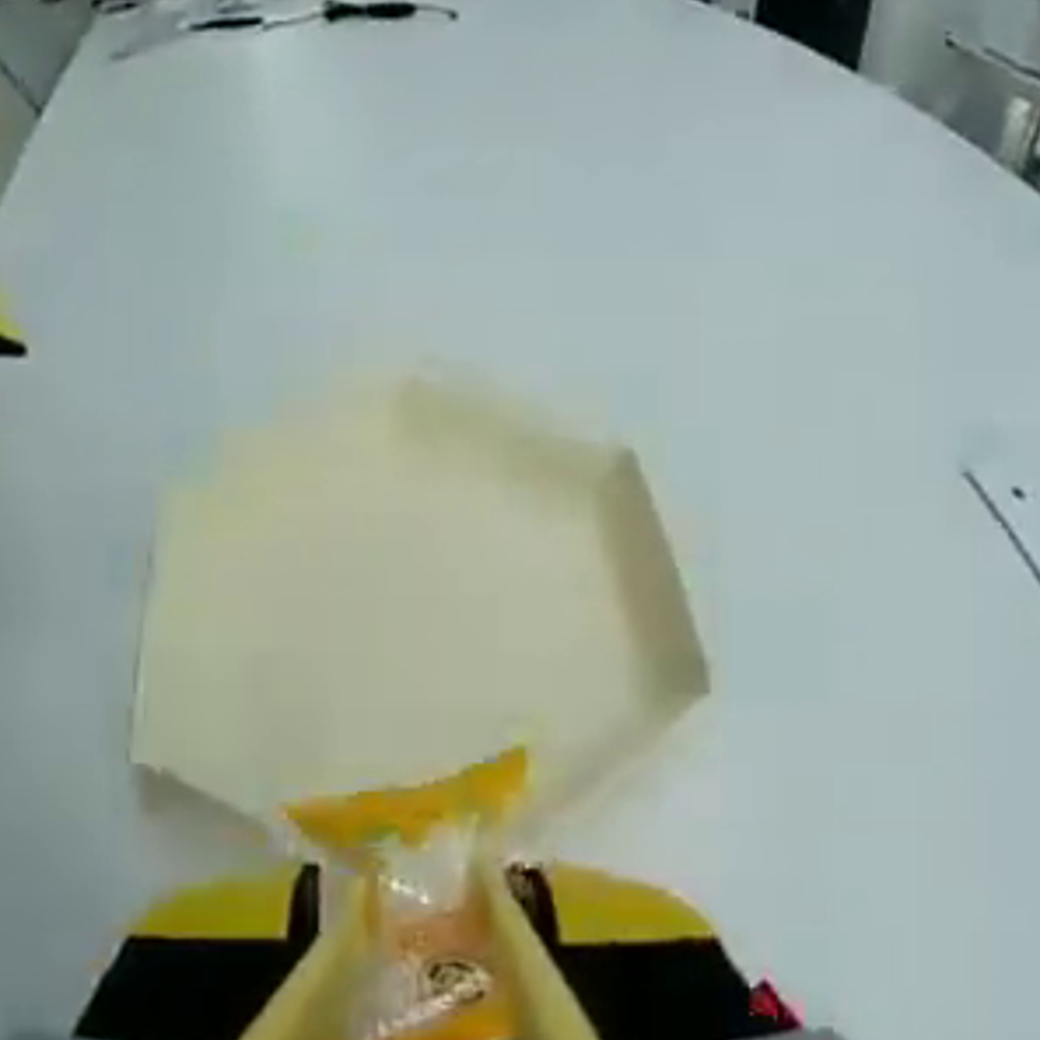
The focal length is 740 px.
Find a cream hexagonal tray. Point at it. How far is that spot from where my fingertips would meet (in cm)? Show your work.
Where the fingertips would meet: at (491, 848), depth ~ 12.8 cm
Cream hexagonal tray: at (386, 618), depth ~ 29.1 cm
Forward = object depth - fingertip depth = 29.1 - 12.8 = 16.3 cm
Right of the fingertips ~ -2.8 cm
Down from the fingertips ~ -2.7 cm
Straight-line distance = sqrt(forward**2 + right**2 + down**2) = sqrt(16.3**2 + (-2.8)**2 + (-2.7)**2) = 16.8 cm
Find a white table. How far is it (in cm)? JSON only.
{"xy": [793, 435], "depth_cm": 35.3}
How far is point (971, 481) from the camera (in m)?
0.334
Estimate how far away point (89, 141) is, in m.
0.646
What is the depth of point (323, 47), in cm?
80.4
